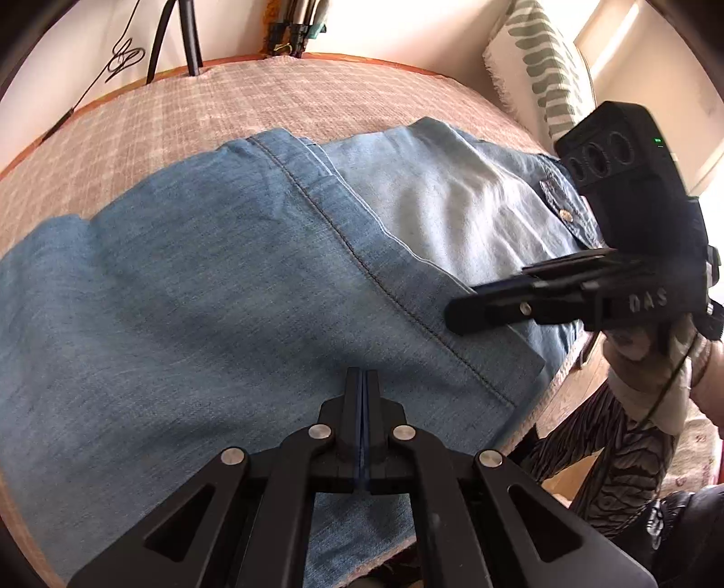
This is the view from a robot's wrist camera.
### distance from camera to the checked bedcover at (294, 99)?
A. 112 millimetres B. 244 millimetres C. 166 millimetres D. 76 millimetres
B

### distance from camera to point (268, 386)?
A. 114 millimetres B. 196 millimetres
A

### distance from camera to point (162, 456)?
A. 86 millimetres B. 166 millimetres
A

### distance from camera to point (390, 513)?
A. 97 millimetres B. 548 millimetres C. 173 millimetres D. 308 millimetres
A

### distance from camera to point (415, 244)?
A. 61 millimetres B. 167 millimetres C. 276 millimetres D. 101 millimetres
B

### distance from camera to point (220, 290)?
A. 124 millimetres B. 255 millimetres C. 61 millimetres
A

